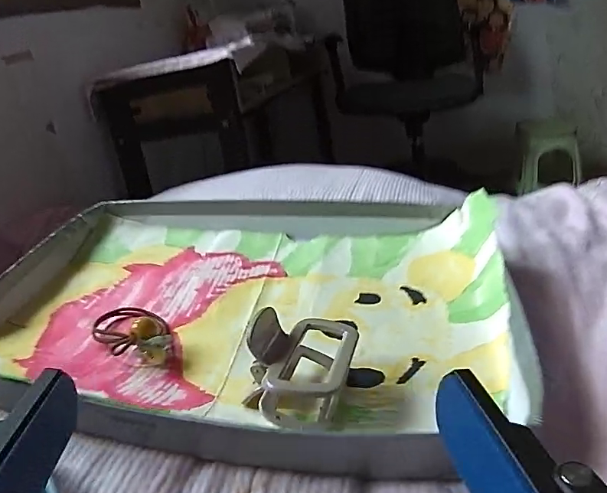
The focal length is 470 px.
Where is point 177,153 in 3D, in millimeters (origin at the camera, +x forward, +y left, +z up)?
(1385, 381, 286)

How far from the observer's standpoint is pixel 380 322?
0.294 m

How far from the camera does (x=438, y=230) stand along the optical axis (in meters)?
0.378

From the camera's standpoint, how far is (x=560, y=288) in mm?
330

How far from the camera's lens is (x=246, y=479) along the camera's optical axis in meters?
0.194

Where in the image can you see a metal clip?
[306, 367]

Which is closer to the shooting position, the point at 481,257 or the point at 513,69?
the point at 481,257

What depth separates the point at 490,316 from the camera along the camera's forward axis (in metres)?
0.271

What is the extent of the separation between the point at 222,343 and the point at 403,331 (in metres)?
0.112

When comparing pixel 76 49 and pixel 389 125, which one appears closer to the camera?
pixel 76 49

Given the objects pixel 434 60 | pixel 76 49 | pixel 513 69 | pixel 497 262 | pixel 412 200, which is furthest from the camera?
pixel 513 69

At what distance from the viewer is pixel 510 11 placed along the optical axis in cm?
173.3

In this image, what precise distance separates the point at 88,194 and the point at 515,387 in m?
1.081

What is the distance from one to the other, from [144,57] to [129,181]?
0.440m

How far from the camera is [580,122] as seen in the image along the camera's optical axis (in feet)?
6.072

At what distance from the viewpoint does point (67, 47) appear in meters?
0.990

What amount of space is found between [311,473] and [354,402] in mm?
50

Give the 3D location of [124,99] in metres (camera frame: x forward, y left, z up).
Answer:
(1.073, 0.440, 0.370)
